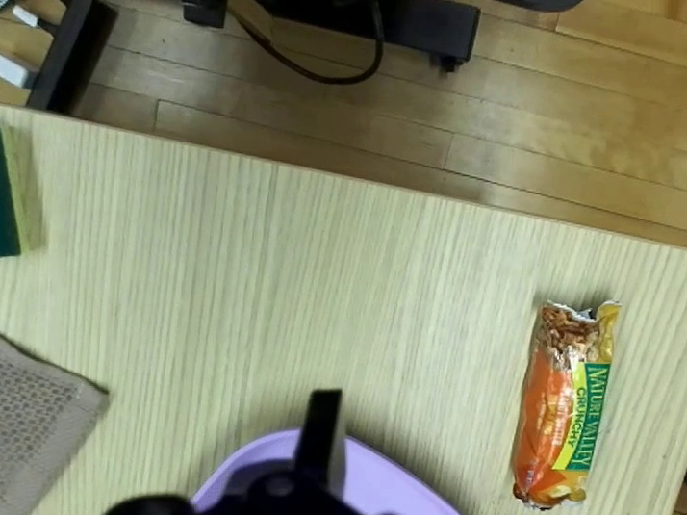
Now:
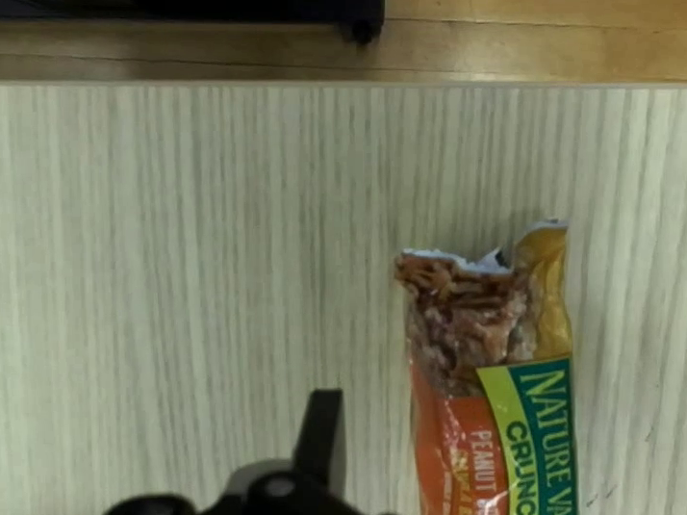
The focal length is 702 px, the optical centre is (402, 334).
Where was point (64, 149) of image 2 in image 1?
[395, 219]
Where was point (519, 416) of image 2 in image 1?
[583, 385]
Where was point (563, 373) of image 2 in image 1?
[606, 370]
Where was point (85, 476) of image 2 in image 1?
[361, 374]
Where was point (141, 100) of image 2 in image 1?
[438, 205]
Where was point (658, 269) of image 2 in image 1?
[656, 329]
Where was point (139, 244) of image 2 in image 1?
[418, 269]
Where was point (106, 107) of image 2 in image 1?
[420, 204]
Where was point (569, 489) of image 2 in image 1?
[597, 421]
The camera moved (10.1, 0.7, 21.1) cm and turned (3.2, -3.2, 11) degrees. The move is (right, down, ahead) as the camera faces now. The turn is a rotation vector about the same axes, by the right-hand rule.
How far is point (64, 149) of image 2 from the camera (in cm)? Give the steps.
Same point in image 1: (395, 219)
Lens distortion: small
Without the rotation = (395, 219) rotated by (-3.2, 3.2, -11) degrees = (416, 258)
Disparity in x = 416 − 64 = 352 px
Pixels from centre = 416 − 402 = 14 px
Depth = (focal length × move right − pixels from centre × move ahead) / disparity = (702 × 10.1 − 14 × 21.1) / 352 = (7090.2 − 295.4) / 352 = 6794.8 / 352 = 19.3 cm
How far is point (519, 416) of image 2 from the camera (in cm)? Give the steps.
Same point in image 1: (583, 385)
Lens distortion: small
Without the rotation = (583, 385) rotated by (-3.2, 3.2, -11) degrees = (637, 385)
Disparity in x = 637 − 519 = 118 px
Pixels from centre = 637 − 402 = 235 px
Depth = (focal length × move right − pixels from centre × move ahead) / disparity = (702 × 10.1 − 235 × 21.1) / 118 = (7090.2 − 4958.5) / 118 = 2131.7 / 118 = 18.1 cm
